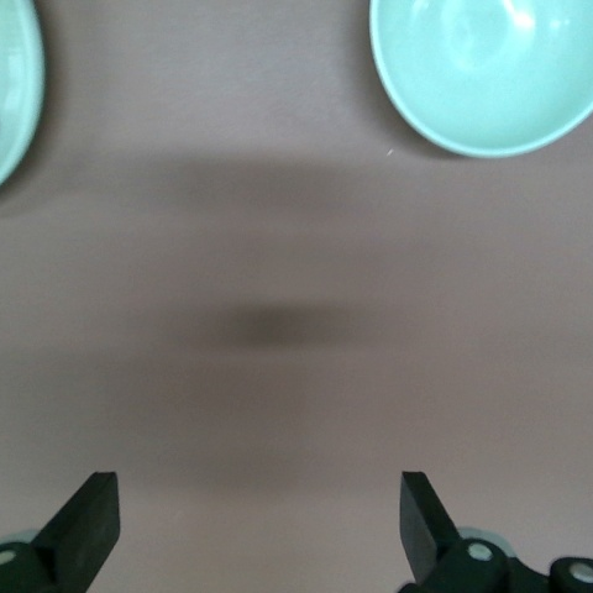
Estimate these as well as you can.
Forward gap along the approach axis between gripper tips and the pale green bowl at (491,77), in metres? 0.130 metres
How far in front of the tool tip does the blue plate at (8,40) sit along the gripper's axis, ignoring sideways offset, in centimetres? 12.2 centimetres
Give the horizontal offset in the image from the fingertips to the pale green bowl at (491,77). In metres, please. 0.127 metres right
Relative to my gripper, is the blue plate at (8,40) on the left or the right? left
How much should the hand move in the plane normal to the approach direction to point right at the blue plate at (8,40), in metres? 0.150 metres left, 0.201 metres up
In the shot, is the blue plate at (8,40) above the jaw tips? yes
